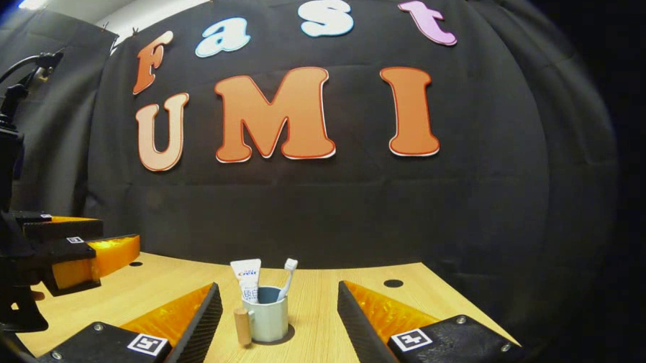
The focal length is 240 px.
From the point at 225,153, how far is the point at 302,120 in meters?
0.265

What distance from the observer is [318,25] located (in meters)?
0.637

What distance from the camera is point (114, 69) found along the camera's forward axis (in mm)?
689

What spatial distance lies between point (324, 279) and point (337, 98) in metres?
0.589

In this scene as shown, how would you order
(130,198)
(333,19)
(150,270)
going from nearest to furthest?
1. (150,270)
2. (333,19)
3. (130,198)

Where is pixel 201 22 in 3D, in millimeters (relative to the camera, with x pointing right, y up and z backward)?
(-473, 810, -671)

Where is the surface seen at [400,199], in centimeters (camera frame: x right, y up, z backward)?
(22.6, -5.7, -64.2)

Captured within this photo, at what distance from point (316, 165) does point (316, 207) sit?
0.135 metres

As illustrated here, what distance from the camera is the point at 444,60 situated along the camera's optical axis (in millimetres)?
610

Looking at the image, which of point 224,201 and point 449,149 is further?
point 224,201

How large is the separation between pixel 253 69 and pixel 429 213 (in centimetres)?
74.9

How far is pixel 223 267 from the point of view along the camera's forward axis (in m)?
0.669

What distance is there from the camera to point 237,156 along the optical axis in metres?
0.660

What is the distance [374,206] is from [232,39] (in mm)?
828

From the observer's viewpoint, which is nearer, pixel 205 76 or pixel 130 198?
pixel 205 76

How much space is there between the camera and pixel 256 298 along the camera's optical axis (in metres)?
0.315

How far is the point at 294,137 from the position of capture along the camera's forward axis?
0.642m

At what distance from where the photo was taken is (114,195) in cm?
70.5

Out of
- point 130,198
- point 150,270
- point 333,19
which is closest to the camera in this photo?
point 150,270

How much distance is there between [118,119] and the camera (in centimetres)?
72.2

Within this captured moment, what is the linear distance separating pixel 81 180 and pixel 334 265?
116.7cm

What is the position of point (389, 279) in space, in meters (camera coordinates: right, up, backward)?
(0.200, -0.306, -0.578)

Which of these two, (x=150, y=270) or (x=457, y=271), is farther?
(x=457, y=271)
